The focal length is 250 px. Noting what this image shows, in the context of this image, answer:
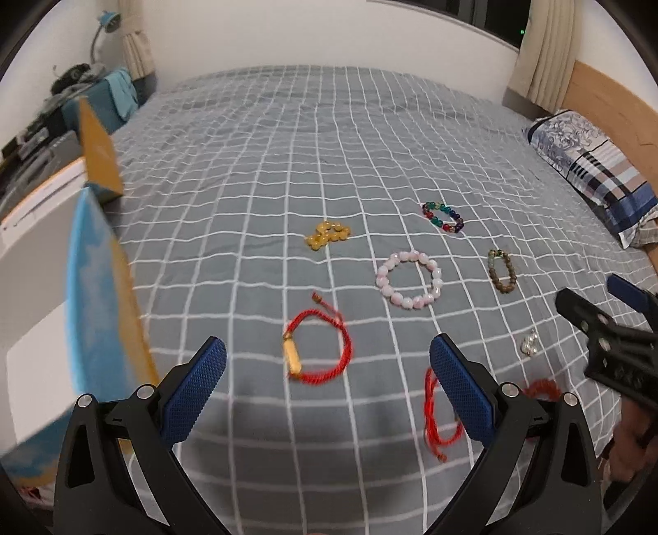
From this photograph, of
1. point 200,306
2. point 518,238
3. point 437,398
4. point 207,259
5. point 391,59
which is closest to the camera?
point 437,398

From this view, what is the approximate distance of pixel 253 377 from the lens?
18.9 centimetres

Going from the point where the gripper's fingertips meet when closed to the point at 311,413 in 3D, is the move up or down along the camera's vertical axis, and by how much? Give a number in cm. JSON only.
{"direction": "down", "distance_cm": 7.9}

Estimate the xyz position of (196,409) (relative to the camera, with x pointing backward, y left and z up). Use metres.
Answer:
(-0.076, 0.049, -0.052)

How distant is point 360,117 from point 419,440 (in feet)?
2.35

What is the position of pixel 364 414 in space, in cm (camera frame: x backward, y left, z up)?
(-17.9, -3.0, -11.6)

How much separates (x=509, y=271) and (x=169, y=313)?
0.41 m

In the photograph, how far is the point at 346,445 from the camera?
6.36 inches

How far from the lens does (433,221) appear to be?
326 millimetres

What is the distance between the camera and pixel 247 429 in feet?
0.53

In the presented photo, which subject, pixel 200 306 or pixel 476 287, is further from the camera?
pixel 476 287

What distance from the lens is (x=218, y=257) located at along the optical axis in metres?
0.26

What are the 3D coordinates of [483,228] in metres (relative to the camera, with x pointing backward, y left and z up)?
(-0.329, -0.238, 0.064)

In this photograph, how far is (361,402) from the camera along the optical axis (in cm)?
18.5

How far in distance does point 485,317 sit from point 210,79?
1.20 metres

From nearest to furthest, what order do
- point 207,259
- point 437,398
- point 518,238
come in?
point 437,398
point 207,259
point 518,238

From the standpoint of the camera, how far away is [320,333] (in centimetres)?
22.2

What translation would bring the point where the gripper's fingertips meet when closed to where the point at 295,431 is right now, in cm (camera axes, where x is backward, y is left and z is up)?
(-3.7, 2.5, -9.1)

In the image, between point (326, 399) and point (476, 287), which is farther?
point (476, 287)

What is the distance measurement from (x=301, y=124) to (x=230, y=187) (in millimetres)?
328

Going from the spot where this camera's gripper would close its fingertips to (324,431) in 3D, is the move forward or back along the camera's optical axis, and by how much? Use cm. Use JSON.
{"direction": "forward", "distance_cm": 3.8}

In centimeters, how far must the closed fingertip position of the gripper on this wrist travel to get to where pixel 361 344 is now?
9.7

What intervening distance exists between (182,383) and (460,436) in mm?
214

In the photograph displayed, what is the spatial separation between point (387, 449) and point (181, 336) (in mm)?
204

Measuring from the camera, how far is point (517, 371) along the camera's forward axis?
0.647 ft

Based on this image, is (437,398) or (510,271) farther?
(510,271)

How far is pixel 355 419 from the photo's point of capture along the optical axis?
17.6 cm
